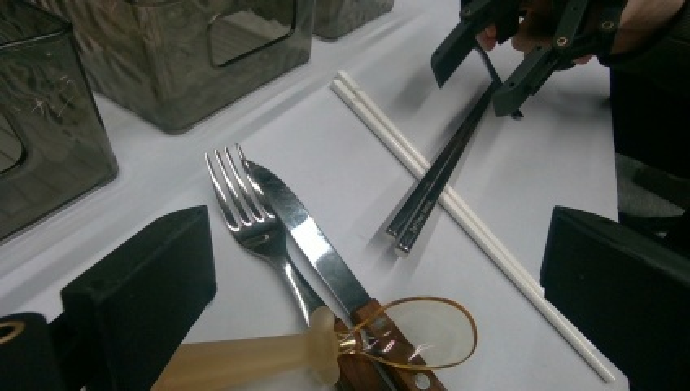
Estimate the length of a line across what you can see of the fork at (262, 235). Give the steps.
Real span ≈ 2.1 cm
Edge pixels: (243, 246), (282, 225)
Apparent span = √((282 − 243)² + (246 − 225)²) = 44 px
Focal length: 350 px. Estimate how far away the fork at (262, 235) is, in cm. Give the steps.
Distance = focal length × real span / apparent span = 350 × 2.1 / 44 = 16.7 cm
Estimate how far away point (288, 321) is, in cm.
14.7
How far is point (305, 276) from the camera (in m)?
0.162
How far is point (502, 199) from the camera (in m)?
0.224
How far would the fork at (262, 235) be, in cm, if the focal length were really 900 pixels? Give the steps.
Distance = focal length × real span / apparent span = 900 × 2.1 / 44 = 43.0 cm
